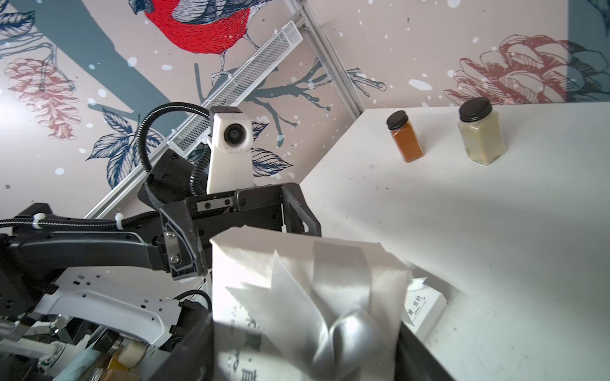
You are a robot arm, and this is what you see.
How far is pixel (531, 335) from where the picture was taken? 25.9 centimeters.
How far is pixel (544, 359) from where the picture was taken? 24.3 centimeters.
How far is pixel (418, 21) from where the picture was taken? 52.0 centimeters.
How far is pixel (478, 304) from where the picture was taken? 30.3 centimeters.
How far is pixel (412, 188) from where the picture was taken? 48.8 centimeters.
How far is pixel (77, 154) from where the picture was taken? 56.5 centimeters.
